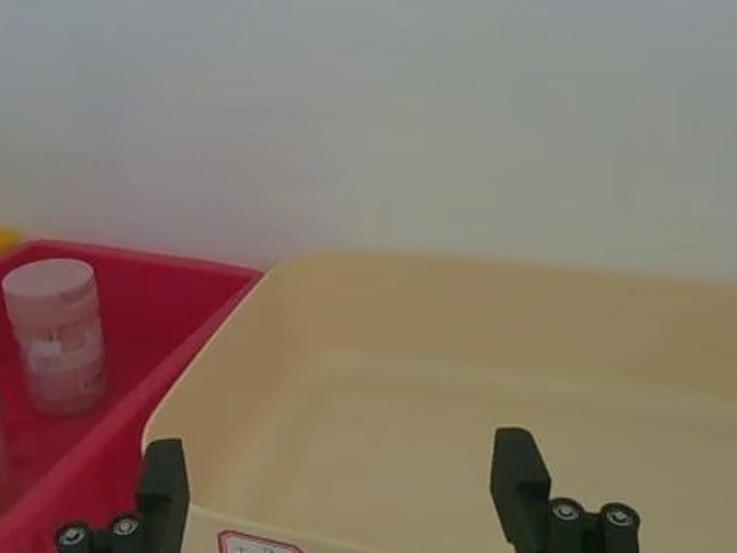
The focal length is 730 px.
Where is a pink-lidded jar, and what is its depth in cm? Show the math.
Position in the image: (53, 300)
Endpoints: (45, 259), (70, 412)
Span in the image = sqrt((70 - 45)**2 + (412 - 259)**2) = 155 px
Real span ~ 9.0 cm
Depth = focal length * real span / span in the image = 730 * 9.0 / 155 = 42.4 cm
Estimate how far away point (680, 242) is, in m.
0.406
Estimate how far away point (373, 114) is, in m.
0.428
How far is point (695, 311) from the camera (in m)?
0.416
